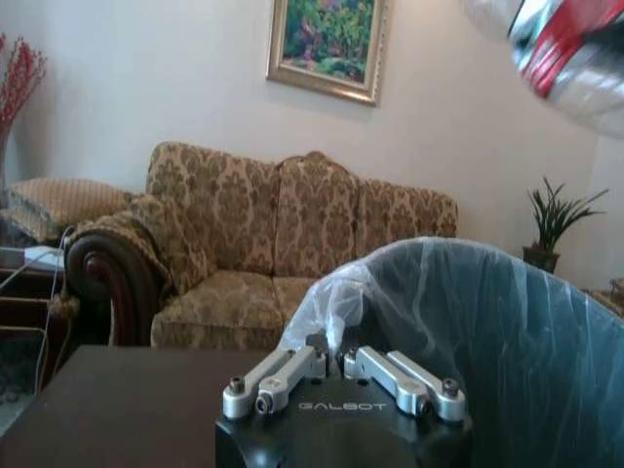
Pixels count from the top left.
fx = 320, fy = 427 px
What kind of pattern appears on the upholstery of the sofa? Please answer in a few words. Ornate damask-like motifs
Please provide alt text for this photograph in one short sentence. A robotic gripper is positioned beside a plastic-lined bin in a living room.
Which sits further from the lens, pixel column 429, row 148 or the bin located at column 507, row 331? pixel column 429, row 148
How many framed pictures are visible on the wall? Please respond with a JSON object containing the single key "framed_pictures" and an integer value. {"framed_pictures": 1}
